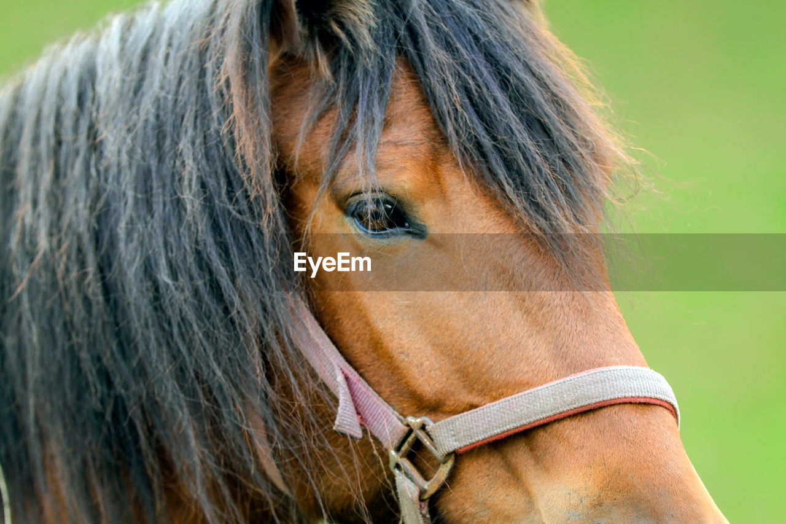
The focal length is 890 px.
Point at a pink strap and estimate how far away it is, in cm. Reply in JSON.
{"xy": [347, 386], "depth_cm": 58.3}
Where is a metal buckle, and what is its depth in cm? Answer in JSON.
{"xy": [410, 467], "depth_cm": 58.0}
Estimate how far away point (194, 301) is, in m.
0.563
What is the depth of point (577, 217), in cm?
57.5
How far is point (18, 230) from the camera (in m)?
0.567
